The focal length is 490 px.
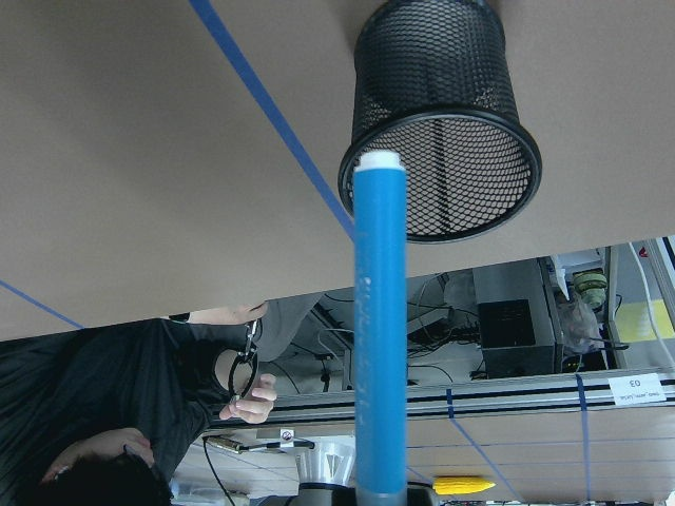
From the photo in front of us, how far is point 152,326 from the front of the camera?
3.452ft

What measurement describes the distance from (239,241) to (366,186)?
338 mm

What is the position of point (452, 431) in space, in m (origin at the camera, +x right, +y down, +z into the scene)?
(0.246, 0.386, 1.038)

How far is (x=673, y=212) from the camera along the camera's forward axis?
0.368 meters

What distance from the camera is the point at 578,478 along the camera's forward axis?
1.381 m

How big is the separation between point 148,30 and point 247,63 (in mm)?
56

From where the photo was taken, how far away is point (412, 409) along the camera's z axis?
0.989m

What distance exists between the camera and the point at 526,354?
1.416 meters

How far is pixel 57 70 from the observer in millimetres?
294

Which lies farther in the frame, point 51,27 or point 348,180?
point 51,27

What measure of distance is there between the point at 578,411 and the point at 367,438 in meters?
0.911

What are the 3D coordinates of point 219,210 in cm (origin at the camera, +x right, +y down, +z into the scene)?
(-9.7, -3.4, 40.2)

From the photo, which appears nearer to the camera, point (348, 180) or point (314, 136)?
point (348, 180)

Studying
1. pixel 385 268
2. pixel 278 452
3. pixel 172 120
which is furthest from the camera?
pixel 278 452

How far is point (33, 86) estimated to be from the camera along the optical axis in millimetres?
306

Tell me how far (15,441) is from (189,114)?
763mm

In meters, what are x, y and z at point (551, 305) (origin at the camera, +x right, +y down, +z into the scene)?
(0.630, 0.159, 1.436)

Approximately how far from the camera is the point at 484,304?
58.98 inches

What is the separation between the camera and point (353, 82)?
289 millimetres

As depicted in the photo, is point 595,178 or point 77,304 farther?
point 77,304

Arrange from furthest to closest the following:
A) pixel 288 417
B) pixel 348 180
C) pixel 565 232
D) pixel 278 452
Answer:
pixel 278 452 > pixel 288 417 > pixel 565 232 > pixel 348 180

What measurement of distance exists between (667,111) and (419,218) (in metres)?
0.171

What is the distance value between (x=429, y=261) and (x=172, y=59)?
0.270 meters
